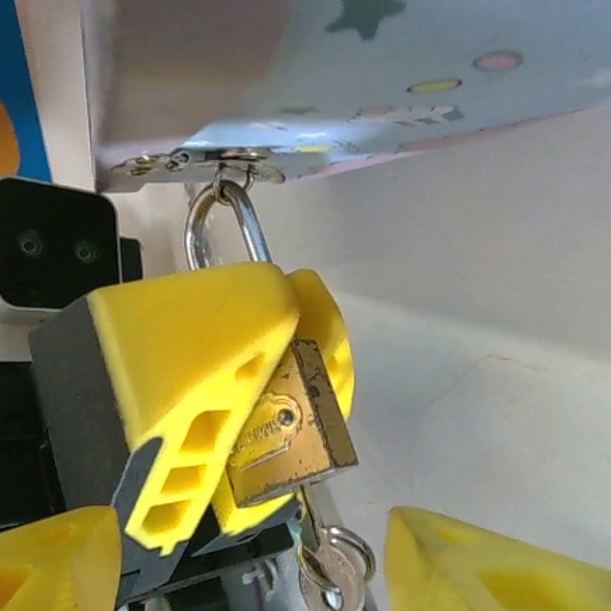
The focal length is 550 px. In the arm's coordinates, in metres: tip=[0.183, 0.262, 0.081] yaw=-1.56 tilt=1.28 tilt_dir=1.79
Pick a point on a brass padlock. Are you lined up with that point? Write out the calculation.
Brass padlock: at (294, 422)
Spot straight below the gripper: (602, 438)
Error right in the picture ≈ -0.015 m
Error up in the picture ≈ 0.009 m
Picture right, in the arm's axes = (cos(yaw), sin(yaw)) = (cos(-1.56), sin(-1.56)) = (0.011, -1.000)
Picture up, in the arm's axes = (-sin(yaw), cos(yaw)) = (1.000, 0.011)
Move = error right * picture right + error up * picture up = -0.015 * (0.011, -1.000) + 0.009 * (1.000, 0.011) = (0.009, 0.015) m
Target = tip + move = (0.183, 0.262) + (0.009, 0.015) = (0.192, 0.277) m
Distance to move = sqrt(0.009^2 + 0.015^2) = 0.017 m
Lined up (within 0.02 m)? 0.017 < 0.02, so yes
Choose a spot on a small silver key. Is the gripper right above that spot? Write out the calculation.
Small silver key: at (332, 580)
Spot straight below the gripper: (602, 438)
Error right in the picture ≈ 0.006 m (measured parallel to the ground, though from here the point appears left of the landing spot)
Error up in the picture ≈ -0.013 m
Picture right, in the arm's axes = (cos(yaw), sin(yaw)) = (cos(-1.56), sin(-1.56)) = (0.011, -1.000)
Picture up, in the arm's axes = (-sin(yaw), cos(yaw)) = (1.000, 0.011)
Move = error right * picture right + error up * picture up = 0.006 * (0.011, -1.000) + (-0.013) * (1.000, 0.011) = (-0.013, -0.006) m
Target = tip + move = (0.183, 0.262) + (-0.013, -0.006) = (0.170, 0.256) m
Distance to move = sqrt((-0.013)^2 + (-0.006)^2) = 0.014 m
Lined up (within 0.02 m)? 0.014 < 0.02, so yes
